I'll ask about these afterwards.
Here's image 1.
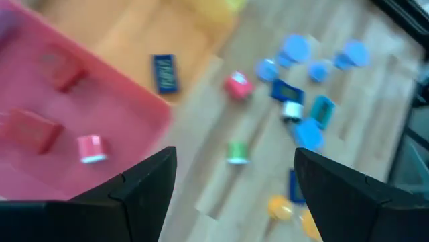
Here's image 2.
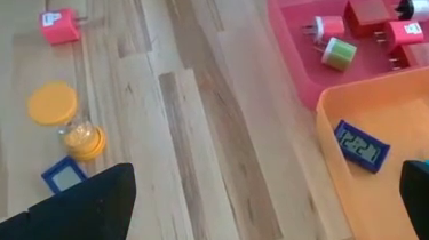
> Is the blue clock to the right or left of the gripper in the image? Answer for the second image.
right
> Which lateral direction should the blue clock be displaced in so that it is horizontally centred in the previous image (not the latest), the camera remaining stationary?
left
